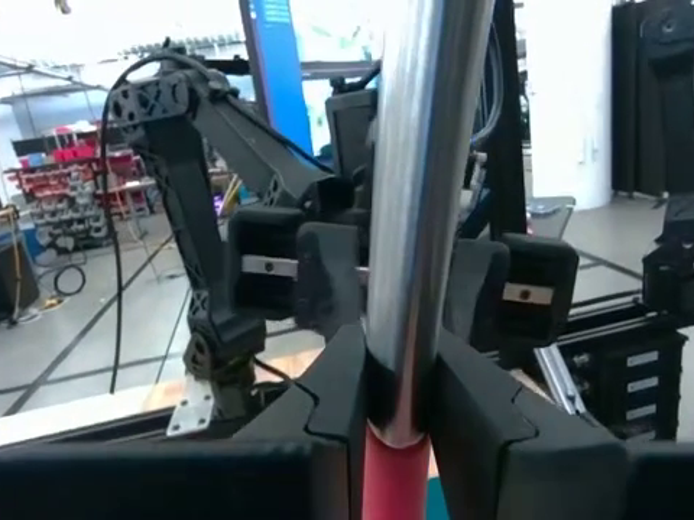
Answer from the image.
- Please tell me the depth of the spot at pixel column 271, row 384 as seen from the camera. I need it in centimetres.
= 62
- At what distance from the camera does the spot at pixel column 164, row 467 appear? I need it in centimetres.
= 4
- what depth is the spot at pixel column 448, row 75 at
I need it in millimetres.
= 64
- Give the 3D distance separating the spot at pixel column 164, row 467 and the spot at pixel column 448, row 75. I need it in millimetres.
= 57
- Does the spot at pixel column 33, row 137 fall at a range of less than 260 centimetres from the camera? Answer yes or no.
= no
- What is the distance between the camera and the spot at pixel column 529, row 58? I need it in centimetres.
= 386
